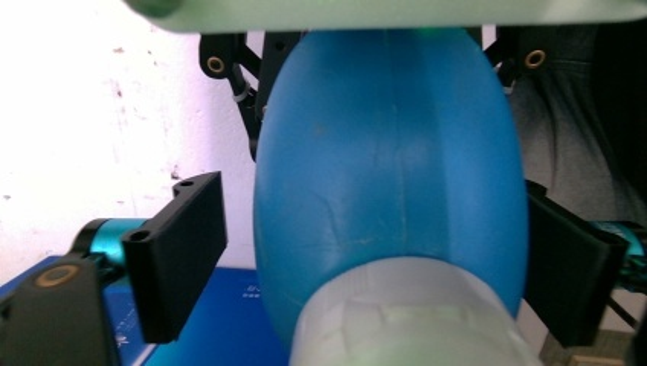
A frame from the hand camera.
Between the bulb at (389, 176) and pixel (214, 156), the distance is 23.5 centimetres.
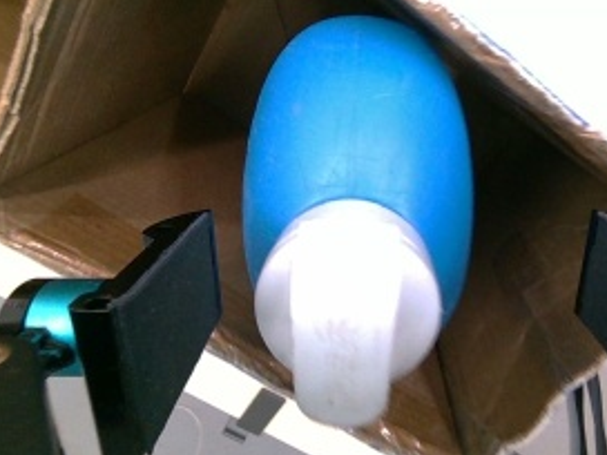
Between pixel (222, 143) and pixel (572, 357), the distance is 18.2 centimetres.
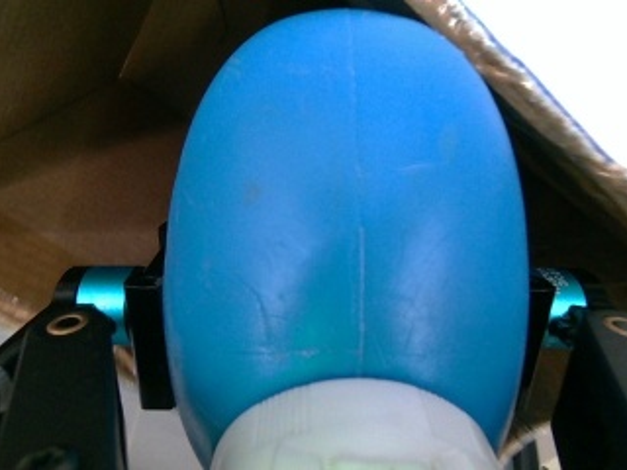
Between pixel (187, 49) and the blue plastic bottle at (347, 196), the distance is 18.6 centimetres.
